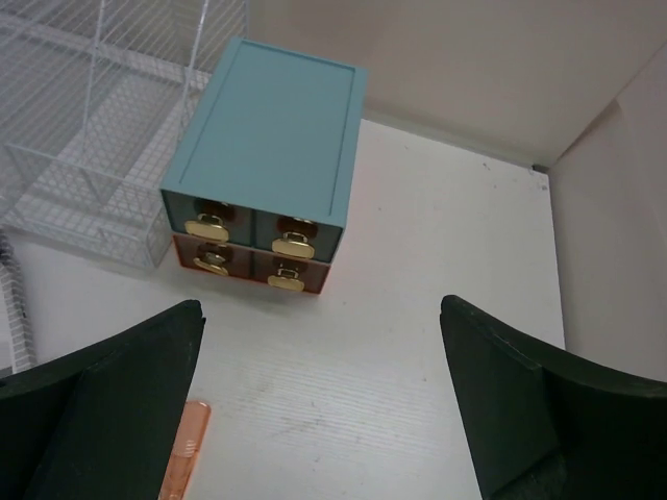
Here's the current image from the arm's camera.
Operator: Would pushing the orange highlighter at pixel (191, 431) to the right, as seen from the camera, move it toward the gold handle at pixel (293, 245)?
[a] yes [b] no
Robot: [a]
Operator: If this photo were flipped horizontally, would the orange highlighter at pixel (191, 431) appear on the left or right side of the gripper?
[a] right [b] left
Robot: [a]
